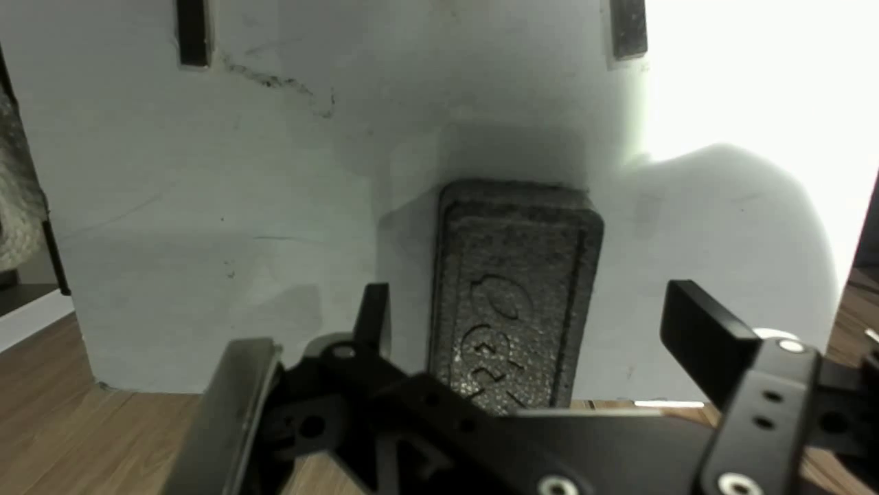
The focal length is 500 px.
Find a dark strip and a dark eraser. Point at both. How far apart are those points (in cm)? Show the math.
Dark strip: at (193, 33), depth: about 17.0 cm
Dark eraser: at (518, 267), depth: about 15.0 cm
Offset across the image: about 13.2 cm
Depth offset = 17.0 - 15.0 = 2.0 cm
Distance = sqrt(offset across the image^2 + depth offset^2) = sqrt(13.2^2 + 2.0^2) = 13.4 cm
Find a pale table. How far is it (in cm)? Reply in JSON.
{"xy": [172, 206], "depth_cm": 19.0}
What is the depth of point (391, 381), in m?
0.097
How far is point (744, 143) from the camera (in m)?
0.164
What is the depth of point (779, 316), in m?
0.181
